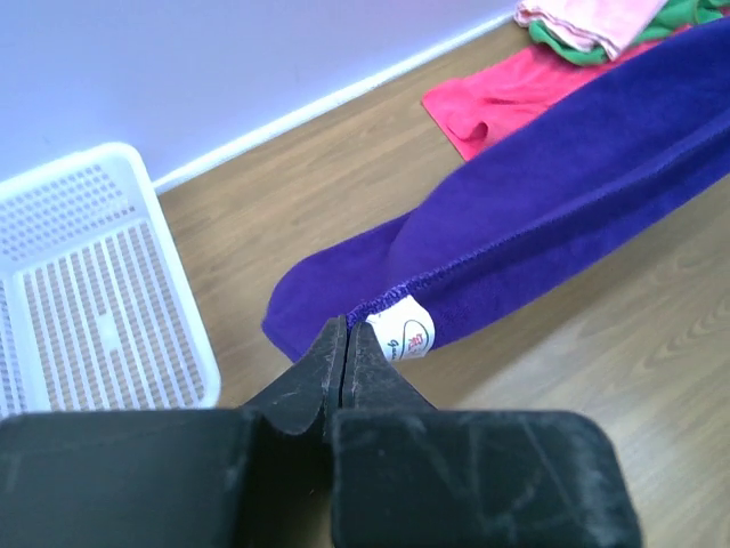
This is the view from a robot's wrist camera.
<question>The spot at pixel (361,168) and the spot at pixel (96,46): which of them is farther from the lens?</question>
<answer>I think the spot at pixel (361,168).</answer>
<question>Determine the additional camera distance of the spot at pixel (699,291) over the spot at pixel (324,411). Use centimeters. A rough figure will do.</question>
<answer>Around 45 centimetres, I think.</answer>
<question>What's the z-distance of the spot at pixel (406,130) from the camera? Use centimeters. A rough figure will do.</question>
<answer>Its depth is about 63 centimetres.</answer>
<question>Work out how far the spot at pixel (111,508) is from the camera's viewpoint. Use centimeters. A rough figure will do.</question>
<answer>It's 3 centimetres away.</answer>
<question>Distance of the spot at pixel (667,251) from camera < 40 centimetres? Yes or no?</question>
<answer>no</answer>
